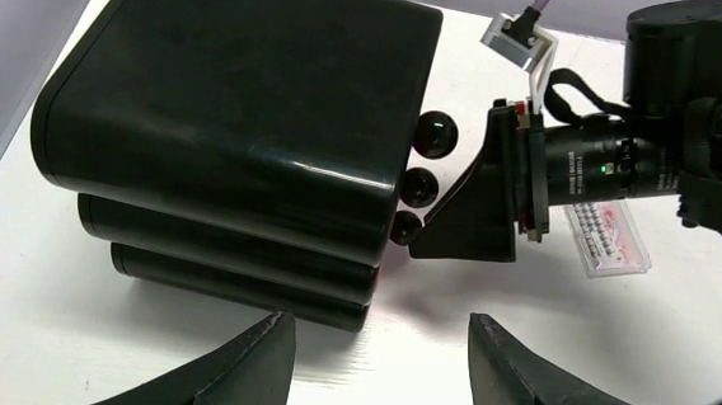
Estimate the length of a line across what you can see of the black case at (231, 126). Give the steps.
Physical size ≈ 18.8 cm
Endpoints: (51, 80), (403, 170)
Apparent size = sqrt((403 - 51)^2 + (170 - 80)^2) = 363 px
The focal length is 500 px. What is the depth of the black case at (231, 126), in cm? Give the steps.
Depth = focal length * physical size / apparent size = 500 * 18.8 / 363 = 25.9 cm
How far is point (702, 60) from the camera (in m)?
0.267
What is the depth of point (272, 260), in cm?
32.3
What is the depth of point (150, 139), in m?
0.254
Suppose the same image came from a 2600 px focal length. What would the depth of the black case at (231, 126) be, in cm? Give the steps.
Depth = focal length * physical size / apparent size = 2600 * 18.8 / 363 = 134.7 cm
